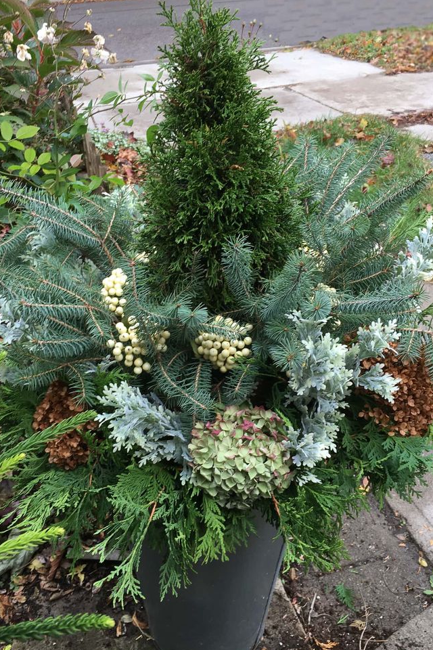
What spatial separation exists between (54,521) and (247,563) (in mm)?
641

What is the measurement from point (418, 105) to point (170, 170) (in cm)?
613

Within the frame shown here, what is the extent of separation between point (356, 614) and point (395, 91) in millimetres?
6554

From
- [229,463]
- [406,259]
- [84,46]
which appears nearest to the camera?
[229,463]

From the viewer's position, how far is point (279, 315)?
60.2 inches

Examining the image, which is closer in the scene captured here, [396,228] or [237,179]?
[237,179]

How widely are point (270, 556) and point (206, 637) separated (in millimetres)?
429

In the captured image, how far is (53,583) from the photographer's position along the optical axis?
2387mm

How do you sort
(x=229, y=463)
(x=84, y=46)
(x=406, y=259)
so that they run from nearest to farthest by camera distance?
(x=229, y=463) < (x=406, y=259) < (x=84, y=46)

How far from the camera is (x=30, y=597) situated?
2335 mm

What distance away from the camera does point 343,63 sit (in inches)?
332

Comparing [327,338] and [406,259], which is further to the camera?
[406,259]

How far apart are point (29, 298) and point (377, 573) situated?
184cm

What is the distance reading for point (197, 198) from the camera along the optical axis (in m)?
1.46

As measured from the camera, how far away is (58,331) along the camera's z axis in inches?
61.2

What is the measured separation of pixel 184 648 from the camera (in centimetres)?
200

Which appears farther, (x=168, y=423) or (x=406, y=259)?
(x=406, y=259)

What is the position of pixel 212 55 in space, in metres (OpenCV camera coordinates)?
(-0.01, -0.65, 1.42)

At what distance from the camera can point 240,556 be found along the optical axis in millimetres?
1668

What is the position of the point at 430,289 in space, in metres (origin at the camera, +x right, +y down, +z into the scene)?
(1.48, -0.24, 4.04)

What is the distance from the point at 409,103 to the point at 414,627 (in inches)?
239

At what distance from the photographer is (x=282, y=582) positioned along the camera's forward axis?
2382 millimetres

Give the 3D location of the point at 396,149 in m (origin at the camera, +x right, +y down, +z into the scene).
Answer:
(1.64, -1.60, 5.37)
